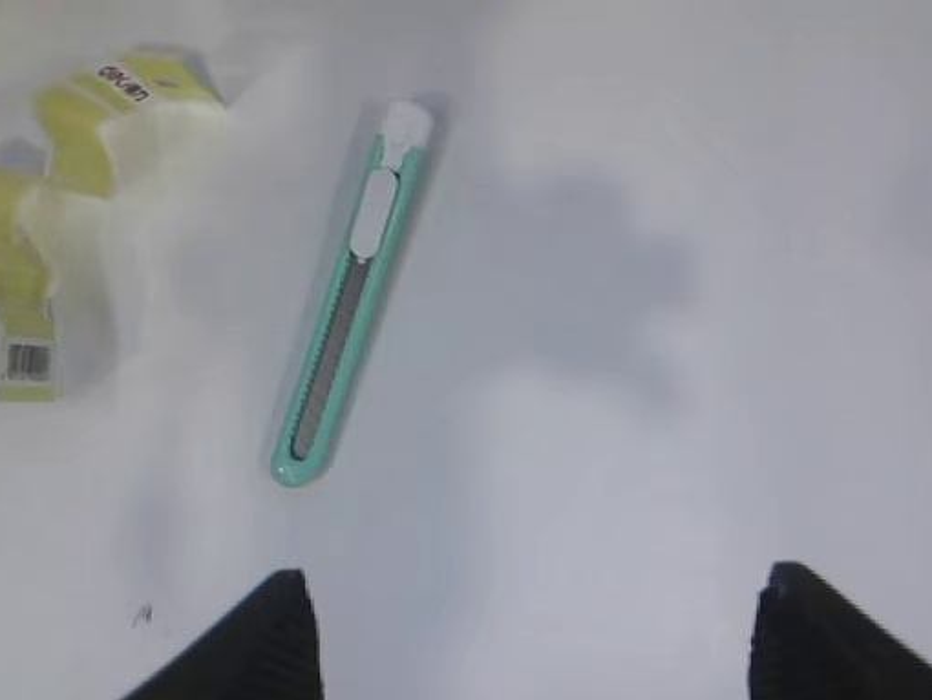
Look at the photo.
> How far in the gripper's pointing direction does the teal knife seen at (353, 295) lie beyond the fingertips in inches? Format: JSON
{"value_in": 7}
> does the gripper need to shift right to line up with the teal knife seen at (353, 295)
Format: JSON
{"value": false}
